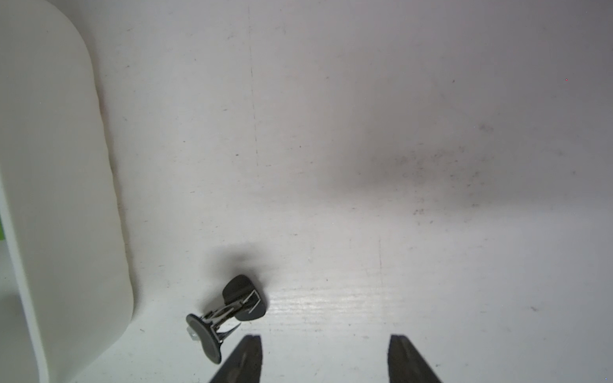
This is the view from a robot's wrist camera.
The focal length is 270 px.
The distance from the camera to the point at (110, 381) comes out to 220 mm.
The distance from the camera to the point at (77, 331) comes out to 152 mm.
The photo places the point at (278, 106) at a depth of 153 mm.
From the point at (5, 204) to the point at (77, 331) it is 75 mm.
